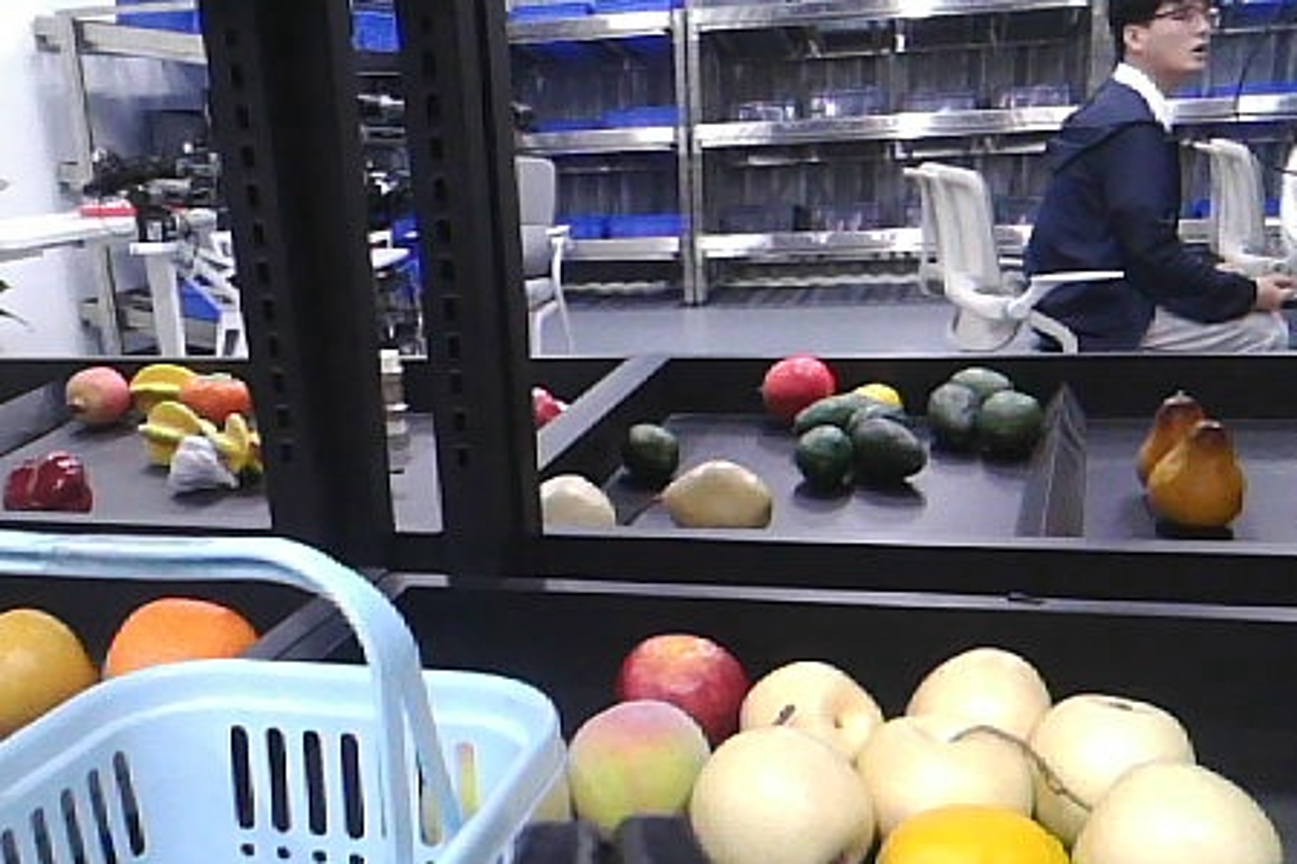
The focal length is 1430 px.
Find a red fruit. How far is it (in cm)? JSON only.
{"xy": [795, 379], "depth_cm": 158.6}
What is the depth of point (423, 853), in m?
0.45
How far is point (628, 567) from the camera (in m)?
1.02
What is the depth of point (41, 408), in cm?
182.6
